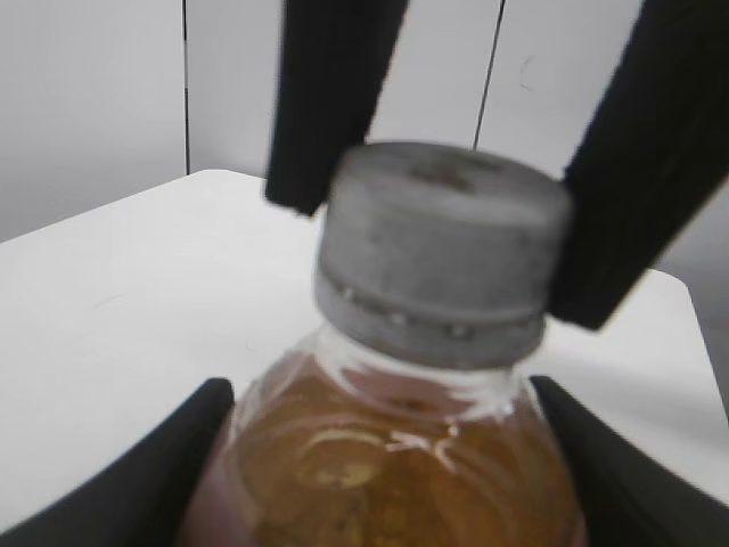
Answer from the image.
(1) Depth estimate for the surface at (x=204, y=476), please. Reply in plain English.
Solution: The distance between the lens and the surface at (x=204, y=476) is 9.6cm.
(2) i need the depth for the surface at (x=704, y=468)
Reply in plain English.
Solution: As far as I can tell, the surface at (x=704, y=468) is 32.2cm from the camera.
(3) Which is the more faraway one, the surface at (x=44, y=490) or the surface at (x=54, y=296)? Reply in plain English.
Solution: For the surface at (x=44, y=490) versus the surface at (x=54, y=296), the deeper object is the surface at (x=54, y=296).
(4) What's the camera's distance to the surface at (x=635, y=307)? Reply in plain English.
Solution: As far as I can tell, the surface at (x=635, y=307) is 49.3cm from the camera.
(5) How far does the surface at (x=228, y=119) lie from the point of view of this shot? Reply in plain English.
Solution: The distance from the camera to the surface at (x=228, y=119) is 71.2cm.
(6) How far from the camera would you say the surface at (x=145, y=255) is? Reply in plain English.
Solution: The depth of the surface at (x=145, y=255) is 48.6cm.
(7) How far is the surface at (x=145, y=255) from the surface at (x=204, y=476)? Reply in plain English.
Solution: Measured in 3D, the distance from the surface at (x=145, y=255) to the surface at (x=204, y=476) is 42.4cm.
